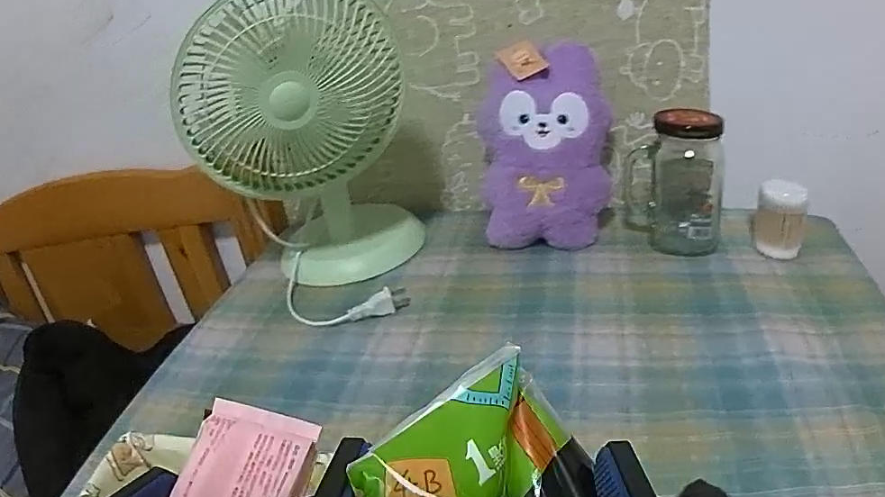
To crop this photo so the purple plush is cut out but the green desk fan stays in, which side should be trimmed: left or right? Answer: right
Of the two ends of the x-interval covering the purple plush and the green desk fan, which, right or left, is set by the purple plush? Answer: right
